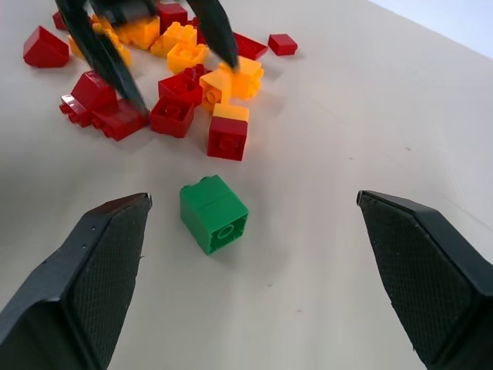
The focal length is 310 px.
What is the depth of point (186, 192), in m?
0.194
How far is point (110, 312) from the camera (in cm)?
6.9
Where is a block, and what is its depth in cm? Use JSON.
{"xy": [214, 215], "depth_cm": 18.5}
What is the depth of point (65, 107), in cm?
25.4
